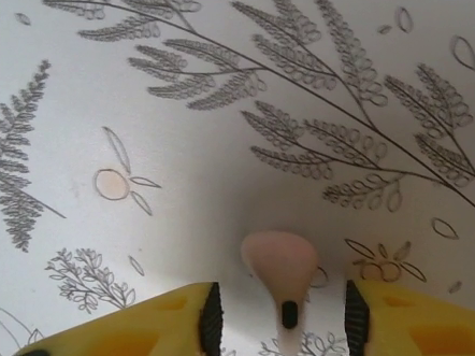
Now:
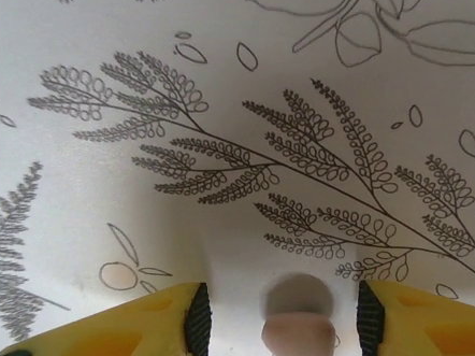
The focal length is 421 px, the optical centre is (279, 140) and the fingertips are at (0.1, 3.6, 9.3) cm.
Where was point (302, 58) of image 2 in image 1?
out of view
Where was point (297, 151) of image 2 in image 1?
[284, 55]
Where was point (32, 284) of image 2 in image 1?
[34, 187]
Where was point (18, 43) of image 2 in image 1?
out of view
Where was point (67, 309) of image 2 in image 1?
[63, 217]
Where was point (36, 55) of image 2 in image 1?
out of view
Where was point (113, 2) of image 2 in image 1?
out of view
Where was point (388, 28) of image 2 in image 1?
out of view
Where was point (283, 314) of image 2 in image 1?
[263, 233]
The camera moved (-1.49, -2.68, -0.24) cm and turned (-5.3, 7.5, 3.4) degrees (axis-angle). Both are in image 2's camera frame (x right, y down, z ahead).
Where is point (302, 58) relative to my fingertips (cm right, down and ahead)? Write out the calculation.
In image 1: out of view, so can't triangulate
Estimated depth: about 7.8 cm
Right of the camera = (x - centre x) * depth / focal length = (302 - 279) * 7.8 / 421 = 0.4 cm
Down from the camera = (y - centre y) * depth / focal length = (58 - 140) * 7.8 / 421 = -1.5 cm
From the fingertips = (right, down, depth) - fingertips = (0.4, -1.5, 7.8) - (0.1, 3.6, 9.3) = (0.3, -5.1, -1.5) cm
Between the fingers? no
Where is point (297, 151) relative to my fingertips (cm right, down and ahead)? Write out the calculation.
In image 1: (284, 55)
Lens distortion: small
Without the rotation = (284, 55) rotated by (5.3, -7.5, -3.4) degrees = (222, 14)
Shift in y = 14 - 151 = -137 px
Pixels from centre = 14 - 140 = -126 px
Depth = (focal length * move down - pixels from centre * move ahead) / shift = (421 * (-2.68) - (-126) * (-0.24)) / (-137) = (-1128.28 - 30.24) / (-137) = -1158.52 / (-137) = 8.5 cm
Right of the camera = (x - centre x) * depth / focal length = (297 - 279) * 8.5 / 421 = 0.4 cm
Down from the camera = (y - centre y) * depth / focal length = (151 - 140) * 8.5 / 421 = 0.2 cm
From the fingertips = (right, down, depth) - fingertips = (0.4, 0.2, 8.5) - (0.1, 3.6, 9.3) = (0.3, -3.4, -0.8) cm
Between the fingers? no
